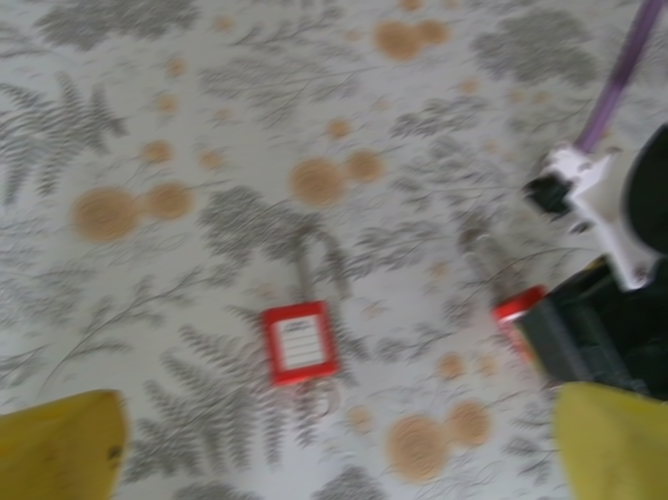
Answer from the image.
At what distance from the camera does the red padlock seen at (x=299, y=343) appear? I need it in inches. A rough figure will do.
11 inches.
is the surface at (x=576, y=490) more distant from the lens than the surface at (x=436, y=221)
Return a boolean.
False
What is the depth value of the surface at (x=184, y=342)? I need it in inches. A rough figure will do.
11 inches.
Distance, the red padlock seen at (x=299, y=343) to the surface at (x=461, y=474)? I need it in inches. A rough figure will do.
5 inches.
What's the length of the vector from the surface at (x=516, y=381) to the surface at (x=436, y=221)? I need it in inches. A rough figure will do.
5 inches.
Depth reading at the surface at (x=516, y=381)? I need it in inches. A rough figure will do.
13 inches.
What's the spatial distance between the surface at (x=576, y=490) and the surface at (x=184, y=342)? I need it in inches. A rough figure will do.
9 inches.
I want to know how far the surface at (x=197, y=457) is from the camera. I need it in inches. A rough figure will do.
10 inches.
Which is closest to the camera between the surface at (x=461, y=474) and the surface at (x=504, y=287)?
The surface at (x=461, y=474).
